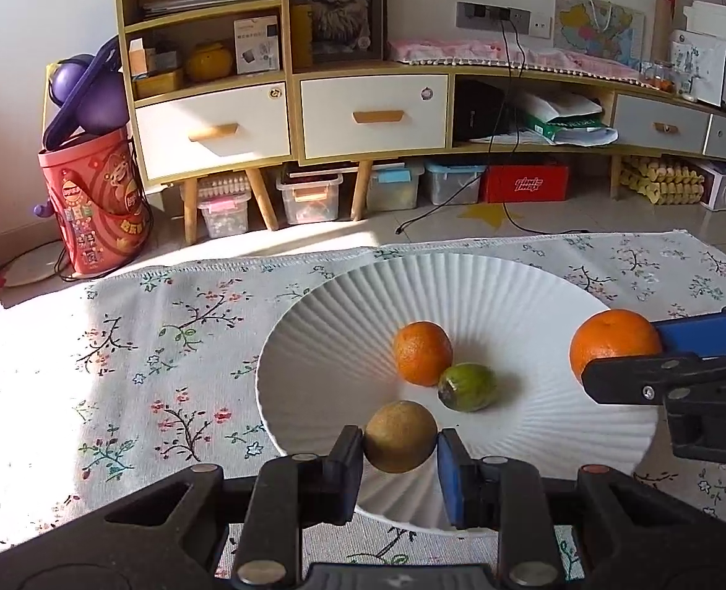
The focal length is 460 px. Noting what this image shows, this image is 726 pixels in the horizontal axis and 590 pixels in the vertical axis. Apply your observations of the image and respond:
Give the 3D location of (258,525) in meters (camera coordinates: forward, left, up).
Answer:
(0.072, 0.019, -0.040)

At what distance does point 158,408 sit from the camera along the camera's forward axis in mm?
262

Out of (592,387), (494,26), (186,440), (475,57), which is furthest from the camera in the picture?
(494,26)

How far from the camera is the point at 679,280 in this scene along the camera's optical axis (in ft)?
1.250

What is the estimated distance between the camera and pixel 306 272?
0.379m

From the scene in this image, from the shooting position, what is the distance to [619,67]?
119.6 cm

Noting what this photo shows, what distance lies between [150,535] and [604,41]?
1.802 meters

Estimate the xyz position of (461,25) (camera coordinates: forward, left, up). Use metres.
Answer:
(1.225, -0.283, 0.838)

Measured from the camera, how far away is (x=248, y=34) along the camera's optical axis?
102.1 centimetres

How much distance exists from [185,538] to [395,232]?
115.5cm

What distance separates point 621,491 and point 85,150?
3.985 ft

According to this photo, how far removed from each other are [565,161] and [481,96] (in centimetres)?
40.2

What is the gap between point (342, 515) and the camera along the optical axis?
10.1 cm

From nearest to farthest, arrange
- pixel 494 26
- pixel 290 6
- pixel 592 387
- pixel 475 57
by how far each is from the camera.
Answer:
pixel 592 387 → pixel 290 6 → pixel 475 57 → pixel 494 26

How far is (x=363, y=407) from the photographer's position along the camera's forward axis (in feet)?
0.794

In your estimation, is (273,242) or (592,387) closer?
(592,387)

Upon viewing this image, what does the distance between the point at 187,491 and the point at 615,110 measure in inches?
58.13

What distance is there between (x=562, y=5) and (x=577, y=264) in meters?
1.332

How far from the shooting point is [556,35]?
128.1 cm

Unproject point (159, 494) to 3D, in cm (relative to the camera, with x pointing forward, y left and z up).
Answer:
(8.2, 4.2, -4.0)

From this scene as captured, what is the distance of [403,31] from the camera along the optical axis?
121.3cm

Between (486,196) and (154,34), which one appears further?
(486,196)

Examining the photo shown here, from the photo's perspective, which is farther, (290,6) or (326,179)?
(326,179)
